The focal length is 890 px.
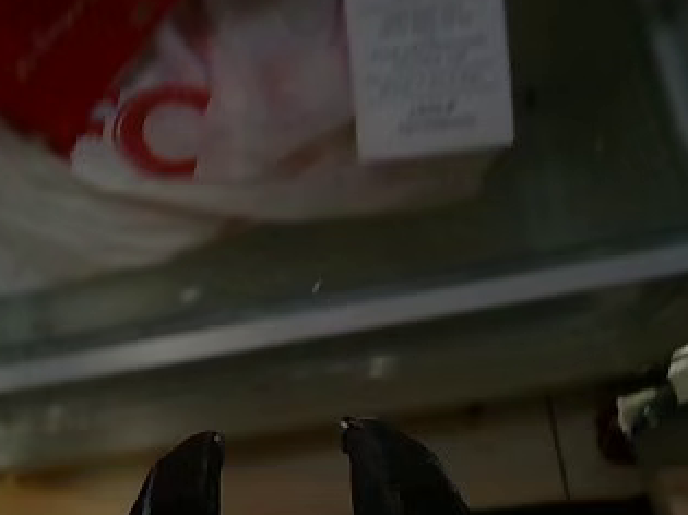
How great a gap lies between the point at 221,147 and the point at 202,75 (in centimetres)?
1.9

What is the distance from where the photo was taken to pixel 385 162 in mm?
248

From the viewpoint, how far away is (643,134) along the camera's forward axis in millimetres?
309

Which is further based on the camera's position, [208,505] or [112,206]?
[112,206]

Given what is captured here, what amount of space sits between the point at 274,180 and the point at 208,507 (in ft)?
0.533

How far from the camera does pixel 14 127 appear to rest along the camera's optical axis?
0.751 feet

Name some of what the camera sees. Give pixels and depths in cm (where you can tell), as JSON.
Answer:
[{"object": "paper receipt", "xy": [426, 40], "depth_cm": 22.7}, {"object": "glass shelf", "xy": [252, 326]}]

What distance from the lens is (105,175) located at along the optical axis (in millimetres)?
240

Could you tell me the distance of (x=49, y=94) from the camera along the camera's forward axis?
0.219 m

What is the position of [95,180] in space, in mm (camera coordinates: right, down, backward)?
(-70, -22, -242)

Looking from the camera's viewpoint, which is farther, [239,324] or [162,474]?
[239,324]

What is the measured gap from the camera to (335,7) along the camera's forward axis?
232 millimetres

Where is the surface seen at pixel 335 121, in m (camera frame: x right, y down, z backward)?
(-0.003, -0.035, -0.234)

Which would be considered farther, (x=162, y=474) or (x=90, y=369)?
(x=90, y=369)

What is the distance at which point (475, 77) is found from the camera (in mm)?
226

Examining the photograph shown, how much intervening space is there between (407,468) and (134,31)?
166 millimetres

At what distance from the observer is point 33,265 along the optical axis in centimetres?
27.2

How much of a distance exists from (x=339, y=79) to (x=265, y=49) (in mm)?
21
